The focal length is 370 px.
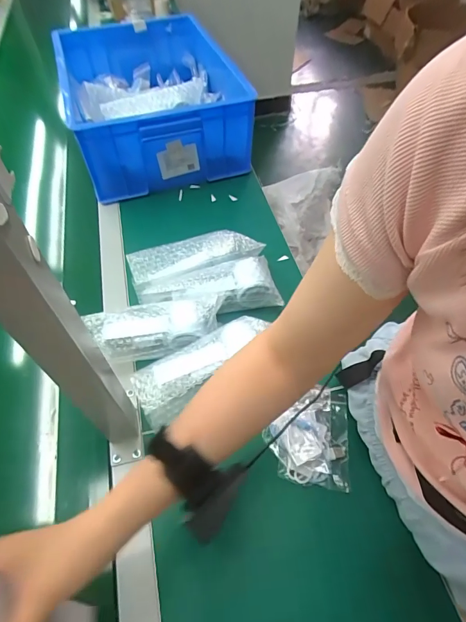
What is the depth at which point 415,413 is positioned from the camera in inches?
12.13

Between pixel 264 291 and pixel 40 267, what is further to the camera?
pixel 264 291

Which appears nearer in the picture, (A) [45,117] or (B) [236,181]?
(B) [236,181]

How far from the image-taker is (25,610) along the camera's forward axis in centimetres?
24.0

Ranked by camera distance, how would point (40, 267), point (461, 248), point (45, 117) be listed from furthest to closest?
point (45, 117)
point (40, 267)
point (461, 248)

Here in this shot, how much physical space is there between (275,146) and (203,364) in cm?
227.0

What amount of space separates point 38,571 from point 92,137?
63.0 cm

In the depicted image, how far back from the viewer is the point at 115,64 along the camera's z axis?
2.877 ft

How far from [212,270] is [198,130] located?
0.979ft

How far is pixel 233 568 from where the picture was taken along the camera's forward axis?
1.454 feet

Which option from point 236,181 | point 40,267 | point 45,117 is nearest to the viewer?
point 40,267

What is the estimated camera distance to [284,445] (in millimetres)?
461

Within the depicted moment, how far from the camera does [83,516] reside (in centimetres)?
28.9

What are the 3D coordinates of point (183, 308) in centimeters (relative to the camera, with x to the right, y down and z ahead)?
(-7.0, -0.3, 52.1)

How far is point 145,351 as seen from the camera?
0.514 meters

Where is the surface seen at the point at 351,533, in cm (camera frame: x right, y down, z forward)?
(14.1, 26.4, 44.6)

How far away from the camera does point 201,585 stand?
1.418ft

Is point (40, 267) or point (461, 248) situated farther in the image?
point (40, 267)

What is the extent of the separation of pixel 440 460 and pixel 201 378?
0.272 meters

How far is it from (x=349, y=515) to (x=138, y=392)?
29.8 cm

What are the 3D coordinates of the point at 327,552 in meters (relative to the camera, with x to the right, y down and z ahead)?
(0.111, 0.285, 0.443)

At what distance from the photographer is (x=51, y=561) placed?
0.257 meters

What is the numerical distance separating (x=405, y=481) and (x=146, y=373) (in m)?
0.323
